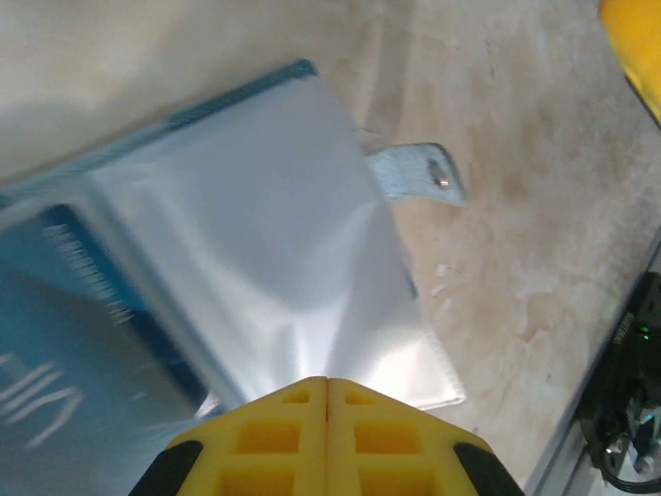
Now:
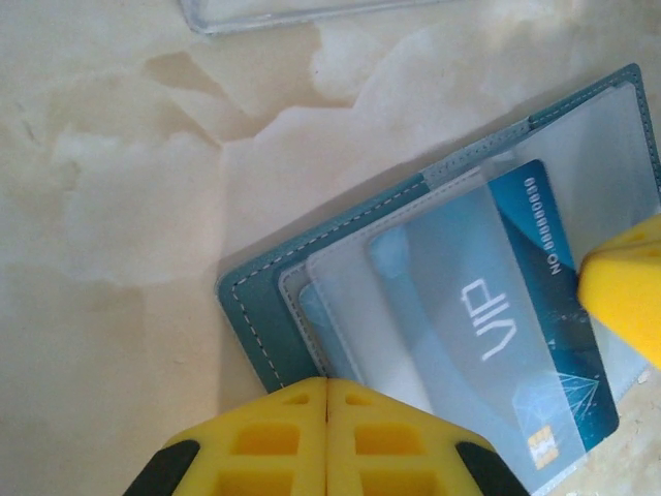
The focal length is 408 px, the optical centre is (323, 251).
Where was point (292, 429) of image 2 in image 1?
on the gripper
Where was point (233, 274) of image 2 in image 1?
out of view
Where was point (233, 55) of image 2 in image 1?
out of view
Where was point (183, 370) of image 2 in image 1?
out of view
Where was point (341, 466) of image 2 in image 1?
on the gripper
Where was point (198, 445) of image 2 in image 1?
on the gripper
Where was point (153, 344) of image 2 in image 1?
out of view
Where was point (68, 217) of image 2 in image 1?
out of view
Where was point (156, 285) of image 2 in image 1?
out of view
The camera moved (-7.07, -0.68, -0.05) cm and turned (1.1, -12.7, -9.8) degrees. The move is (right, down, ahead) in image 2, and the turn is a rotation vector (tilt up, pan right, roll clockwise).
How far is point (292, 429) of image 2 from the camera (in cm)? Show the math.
In image 1: it moves with the camera, so can't triangulate
Estimated depth ≈ 7.2 cm
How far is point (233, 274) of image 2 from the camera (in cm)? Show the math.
In image 1: out of view, so can't triangulate
Estimated depth ≈ 8.7 cm
